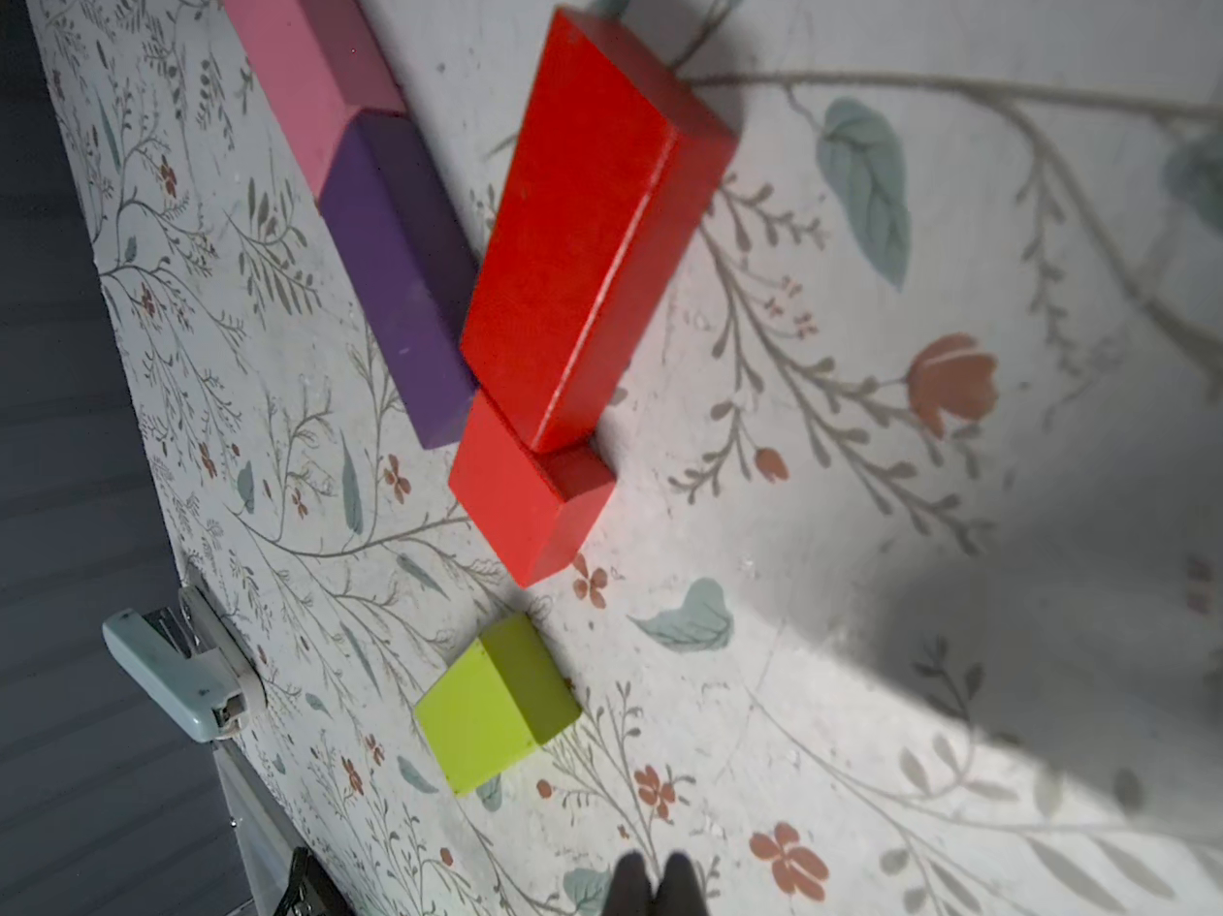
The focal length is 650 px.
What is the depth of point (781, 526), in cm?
11.0
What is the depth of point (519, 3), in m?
0.116
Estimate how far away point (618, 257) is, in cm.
9.8
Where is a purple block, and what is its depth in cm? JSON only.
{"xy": [390, 216], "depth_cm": 13.4}
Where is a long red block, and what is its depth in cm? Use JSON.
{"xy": [623, 147], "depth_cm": 9.1}
